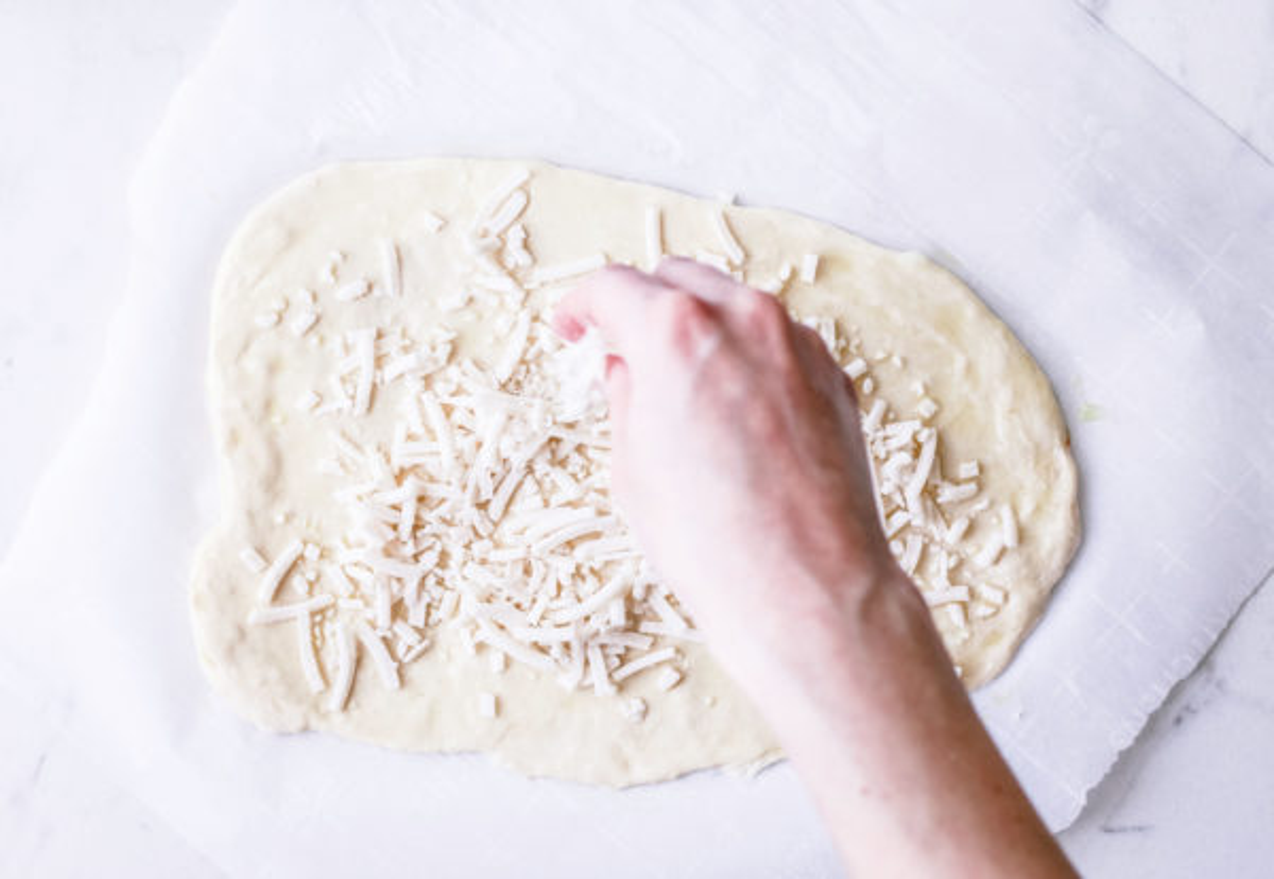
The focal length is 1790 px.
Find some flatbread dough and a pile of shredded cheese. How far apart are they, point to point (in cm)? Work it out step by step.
Flatbread dough: at (561, 230), depth ≈ 65.5 cm
Pile of shredded cheese: at (540, 489), depth ≈ 63.3 cm
Gap across the image ≈ 9.4 cm
Depth gap = 65.5 − 63.3 = 2.2 cm
Straight-line distance = √(gap across the image² + depth gap²) = √(9.4² + 2.2²) = 9.7 cm
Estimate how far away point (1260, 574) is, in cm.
67.4
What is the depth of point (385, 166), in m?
0.657
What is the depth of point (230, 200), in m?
0.667
